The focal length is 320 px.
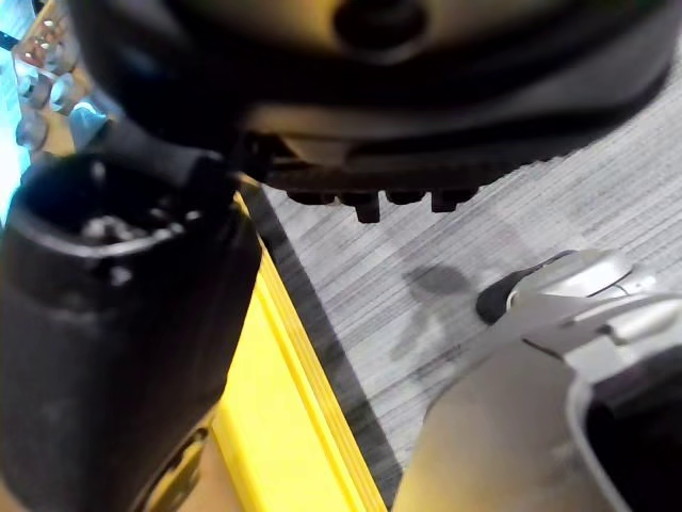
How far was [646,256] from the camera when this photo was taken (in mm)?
519

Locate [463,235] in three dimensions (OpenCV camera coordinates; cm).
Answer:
(23.0, -5.7, 65.4)

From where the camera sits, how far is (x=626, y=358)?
9.2cm

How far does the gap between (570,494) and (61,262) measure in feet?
0.253

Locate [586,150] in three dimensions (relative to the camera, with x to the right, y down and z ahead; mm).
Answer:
(415, -198, 568)

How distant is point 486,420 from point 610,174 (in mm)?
655

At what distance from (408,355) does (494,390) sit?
627 mm

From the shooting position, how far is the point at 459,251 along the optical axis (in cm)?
65.4

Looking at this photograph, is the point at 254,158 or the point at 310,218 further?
the point at 310,218

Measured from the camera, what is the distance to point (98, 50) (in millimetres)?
42

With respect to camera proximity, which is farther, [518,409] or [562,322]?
[562,322]

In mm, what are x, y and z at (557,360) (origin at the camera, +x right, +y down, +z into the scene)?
(51, 23, 79)

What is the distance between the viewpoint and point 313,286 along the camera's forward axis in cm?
77.9

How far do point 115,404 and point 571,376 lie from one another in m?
0.085

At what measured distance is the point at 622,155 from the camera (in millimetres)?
546

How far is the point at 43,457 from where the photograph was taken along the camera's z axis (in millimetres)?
41

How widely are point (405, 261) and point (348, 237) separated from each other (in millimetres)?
146

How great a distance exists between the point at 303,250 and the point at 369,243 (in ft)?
0.562

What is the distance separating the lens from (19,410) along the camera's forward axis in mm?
40

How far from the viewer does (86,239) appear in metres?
0.041

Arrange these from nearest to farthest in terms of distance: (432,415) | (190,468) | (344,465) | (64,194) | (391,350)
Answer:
(64,194) < (190,468) < (432,415) < (344,465) < (391,350)

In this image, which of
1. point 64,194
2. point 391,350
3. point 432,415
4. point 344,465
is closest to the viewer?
point 64,194
